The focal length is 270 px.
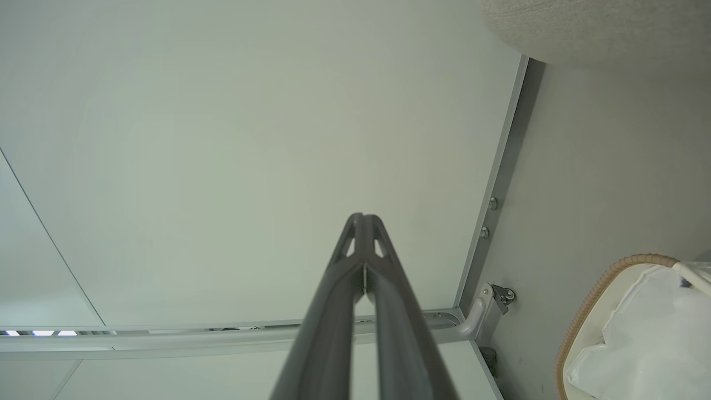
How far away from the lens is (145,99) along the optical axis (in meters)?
0.556

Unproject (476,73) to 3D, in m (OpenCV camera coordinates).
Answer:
(0.265, -0.276, 0.587)

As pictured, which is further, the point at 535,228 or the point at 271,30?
the point at 535,228

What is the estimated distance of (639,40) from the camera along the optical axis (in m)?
0.164

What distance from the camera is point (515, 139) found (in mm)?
720

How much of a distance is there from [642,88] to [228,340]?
108.1cm

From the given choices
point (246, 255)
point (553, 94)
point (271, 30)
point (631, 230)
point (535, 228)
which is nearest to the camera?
point (631, 230)

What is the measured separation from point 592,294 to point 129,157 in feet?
2.937

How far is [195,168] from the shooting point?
0.634m

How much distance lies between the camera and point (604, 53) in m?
0.204

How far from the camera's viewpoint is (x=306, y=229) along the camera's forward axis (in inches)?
29.16

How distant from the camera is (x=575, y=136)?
53.9 cm

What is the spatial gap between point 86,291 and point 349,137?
2.899 feet

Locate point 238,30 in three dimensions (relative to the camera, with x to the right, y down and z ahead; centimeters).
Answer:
(-22.9, -33.0, 52.2)

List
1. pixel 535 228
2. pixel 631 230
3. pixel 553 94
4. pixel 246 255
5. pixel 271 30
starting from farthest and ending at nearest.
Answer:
pixel 246 255 > pixel 535 228 > pixel 553 94 > pixel 271 30 > pixel 631 230

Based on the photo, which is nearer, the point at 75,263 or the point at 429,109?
the point at 429,109

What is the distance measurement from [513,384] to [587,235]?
19.83 inches

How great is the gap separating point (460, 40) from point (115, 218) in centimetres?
91.2

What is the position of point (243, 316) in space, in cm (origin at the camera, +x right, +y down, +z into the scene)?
(-36.2, 38.3, 87.5)

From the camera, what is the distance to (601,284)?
0.339m

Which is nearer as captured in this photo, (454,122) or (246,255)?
(454,122)

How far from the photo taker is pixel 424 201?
2.405 ft

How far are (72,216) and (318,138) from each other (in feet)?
2.143
